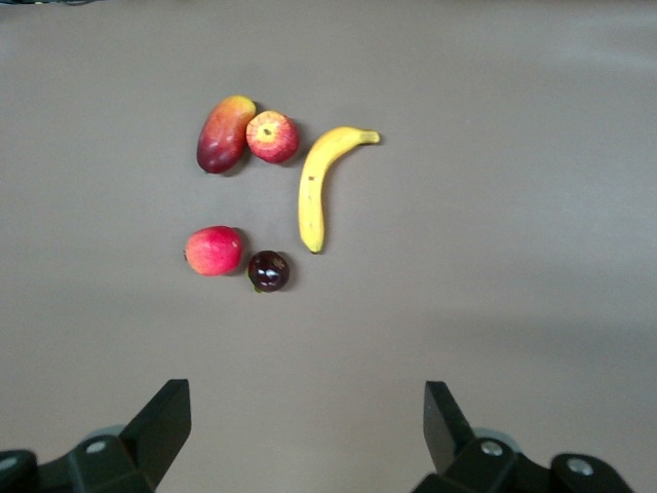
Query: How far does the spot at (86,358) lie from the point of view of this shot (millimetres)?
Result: 682 millimetres.
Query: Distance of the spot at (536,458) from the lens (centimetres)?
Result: 56.2 centimetres, roughly.
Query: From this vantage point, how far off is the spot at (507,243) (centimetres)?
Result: The spot at (507,243) sits about 55.2 centimetres away.
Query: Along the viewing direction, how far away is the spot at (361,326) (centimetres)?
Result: Roughly 59.5 centimetres from the viewpoint.
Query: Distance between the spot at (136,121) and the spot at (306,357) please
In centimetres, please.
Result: That's roughly 46.7 centimetres.
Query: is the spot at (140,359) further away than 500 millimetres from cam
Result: yep
